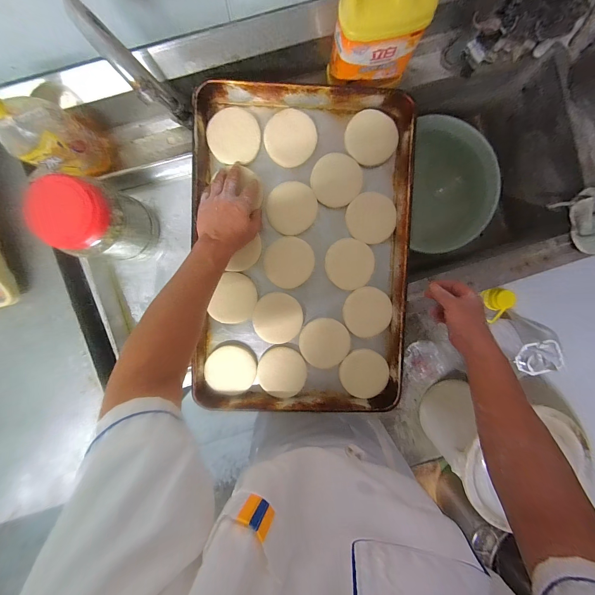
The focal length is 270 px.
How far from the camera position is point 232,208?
0.457 metres

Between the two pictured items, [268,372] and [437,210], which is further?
[437,210]

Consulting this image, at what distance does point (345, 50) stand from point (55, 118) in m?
0.495

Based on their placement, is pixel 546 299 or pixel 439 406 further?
pixel 439 406

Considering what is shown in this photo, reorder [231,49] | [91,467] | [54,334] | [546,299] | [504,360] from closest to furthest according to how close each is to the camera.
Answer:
1. [91,467]
2. [504,360]
3. [231,49]
4. [54,334]
5. [546,299]

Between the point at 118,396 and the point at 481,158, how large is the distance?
3.122 feet

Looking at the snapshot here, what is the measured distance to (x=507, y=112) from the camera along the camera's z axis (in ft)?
2.531

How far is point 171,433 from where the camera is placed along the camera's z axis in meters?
0.266

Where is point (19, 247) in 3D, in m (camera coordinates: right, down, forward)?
(-0.541, -0.097, 0.532)

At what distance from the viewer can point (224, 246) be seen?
0.436m

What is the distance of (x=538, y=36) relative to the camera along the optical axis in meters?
0.600

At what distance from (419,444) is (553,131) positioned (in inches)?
62.88

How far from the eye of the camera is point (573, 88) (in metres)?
0.617

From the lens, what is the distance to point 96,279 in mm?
550

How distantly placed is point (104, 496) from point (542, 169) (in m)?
1.077

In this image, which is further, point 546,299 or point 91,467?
point 546,299

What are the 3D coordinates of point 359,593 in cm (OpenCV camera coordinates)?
(3.6, 17.1, 15.7)

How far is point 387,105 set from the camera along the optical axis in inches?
21.04

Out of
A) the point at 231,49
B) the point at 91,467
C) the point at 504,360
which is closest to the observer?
the point at 91,467

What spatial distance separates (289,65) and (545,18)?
0.559 m

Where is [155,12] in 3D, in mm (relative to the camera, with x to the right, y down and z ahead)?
(-238, -479, 459)

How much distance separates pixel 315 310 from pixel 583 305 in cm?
105.5

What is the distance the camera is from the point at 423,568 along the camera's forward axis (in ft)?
0.592
